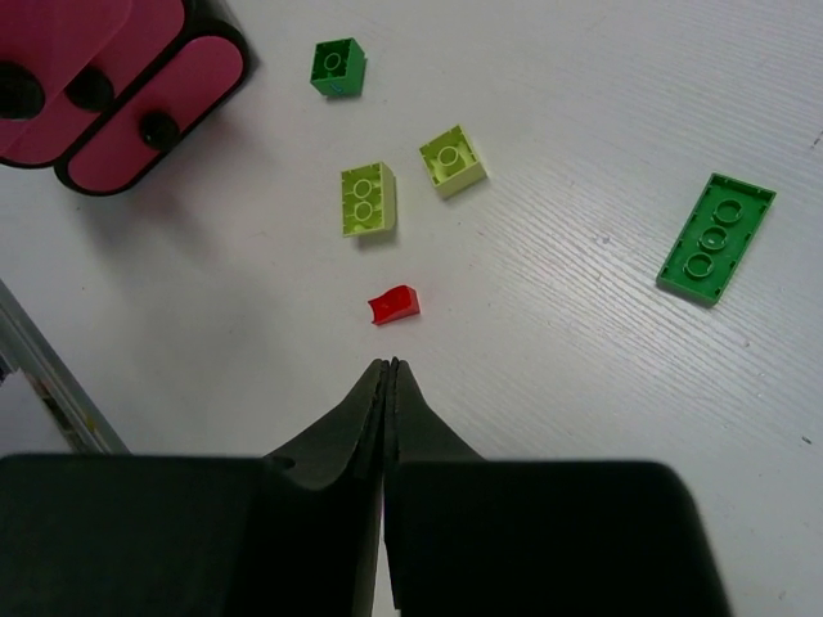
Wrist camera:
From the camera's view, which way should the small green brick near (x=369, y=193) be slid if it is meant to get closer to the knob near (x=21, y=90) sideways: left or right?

left

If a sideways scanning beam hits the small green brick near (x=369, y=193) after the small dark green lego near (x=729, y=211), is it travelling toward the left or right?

left

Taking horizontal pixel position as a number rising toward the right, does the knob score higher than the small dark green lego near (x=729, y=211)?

no

